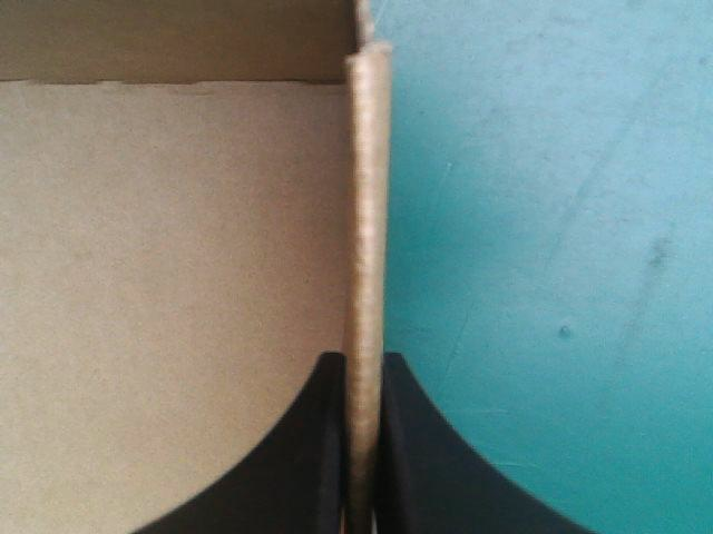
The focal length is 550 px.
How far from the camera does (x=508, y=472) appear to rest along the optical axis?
199 mm

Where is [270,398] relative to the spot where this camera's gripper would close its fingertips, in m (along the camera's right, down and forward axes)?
(-0.031, 0.023, 0.070)

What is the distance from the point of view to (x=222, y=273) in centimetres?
18.3

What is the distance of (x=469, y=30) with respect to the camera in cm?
16.6

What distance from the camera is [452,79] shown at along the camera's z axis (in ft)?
0.557

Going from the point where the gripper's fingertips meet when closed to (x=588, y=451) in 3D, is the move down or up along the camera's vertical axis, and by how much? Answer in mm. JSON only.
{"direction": "down", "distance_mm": 42}

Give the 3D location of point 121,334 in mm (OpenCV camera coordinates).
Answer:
(-80, 32, 191)

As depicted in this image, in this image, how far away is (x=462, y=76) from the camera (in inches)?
6.67

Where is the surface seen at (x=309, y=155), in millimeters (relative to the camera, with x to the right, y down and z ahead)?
(-14, -27, 172)

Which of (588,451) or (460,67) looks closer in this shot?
(460,67)

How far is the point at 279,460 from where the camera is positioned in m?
0.076

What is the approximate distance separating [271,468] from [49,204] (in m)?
0.147

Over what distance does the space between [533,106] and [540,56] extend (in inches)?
0.57

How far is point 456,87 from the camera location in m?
0.170

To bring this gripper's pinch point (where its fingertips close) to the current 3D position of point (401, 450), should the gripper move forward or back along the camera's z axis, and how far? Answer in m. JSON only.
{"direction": "back", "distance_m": 0.043}

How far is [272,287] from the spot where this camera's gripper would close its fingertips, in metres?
0.069

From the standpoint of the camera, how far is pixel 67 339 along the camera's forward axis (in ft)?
0.634

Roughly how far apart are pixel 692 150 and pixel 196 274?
0.161 m

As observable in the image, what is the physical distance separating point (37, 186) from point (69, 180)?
1.1cm

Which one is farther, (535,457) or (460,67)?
(535,457)

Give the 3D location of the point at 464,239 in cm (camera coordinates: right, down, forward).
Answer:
(3.6, 0.0, 18.1)

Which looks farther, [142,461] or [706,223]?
[142,461]

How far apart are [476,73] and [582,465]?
5.50 inches

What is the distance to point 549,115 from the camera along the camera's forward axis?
170 millimetres

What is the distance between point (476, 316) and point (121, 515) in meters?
0.149
